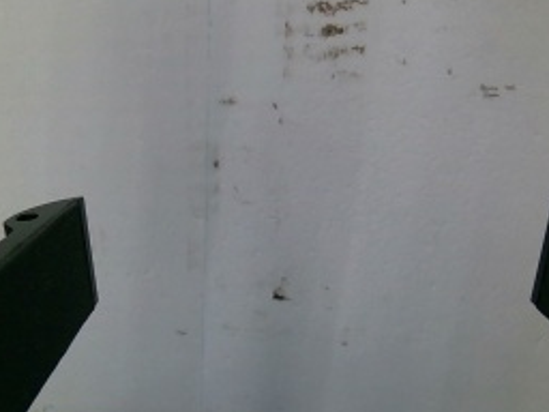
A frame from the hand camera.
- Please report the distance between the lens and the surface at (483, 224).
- Close to 23.0 centimeters.
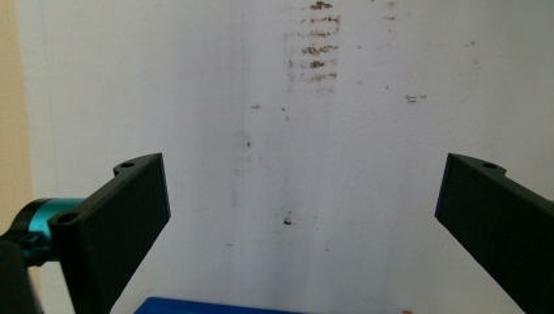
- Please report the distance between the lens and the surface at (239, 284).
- Close to 26.2 centimeters.
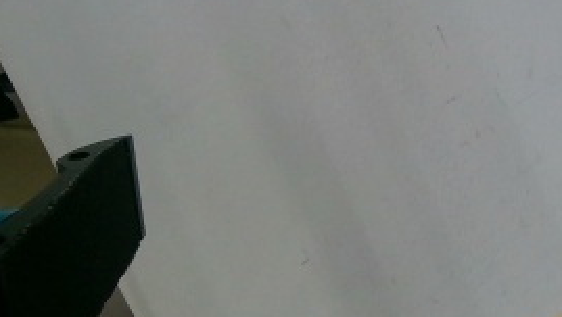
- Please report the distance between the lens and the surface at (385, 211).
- Close to 26.9 centimeters.
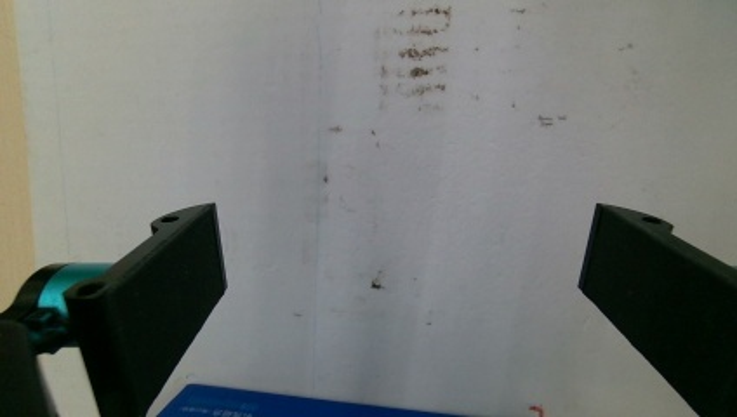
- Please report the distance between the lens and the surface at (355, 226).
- Close to 24.2 centimeters.
